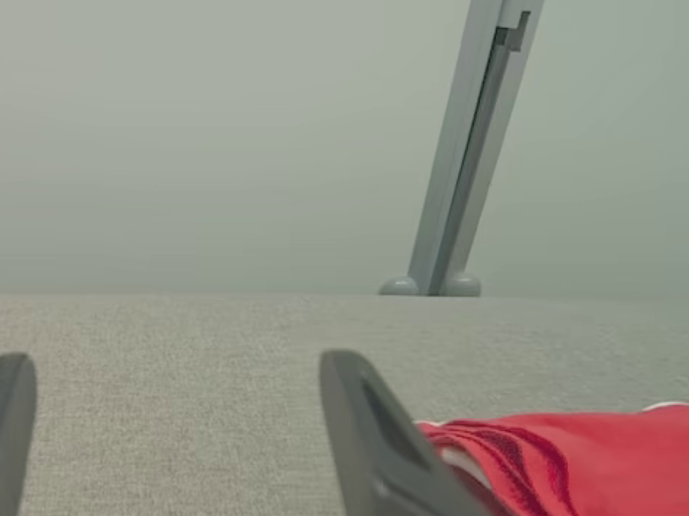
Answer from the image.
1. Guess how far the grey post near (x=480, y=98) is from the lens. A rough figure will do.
74 centimeters from the camera.
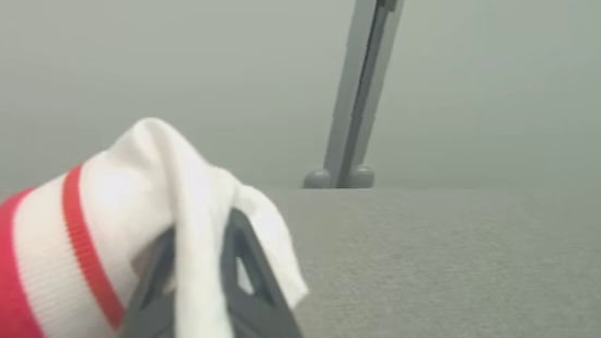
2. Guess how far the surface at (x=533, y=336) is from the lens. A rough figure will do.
34 centimeters from the camera.
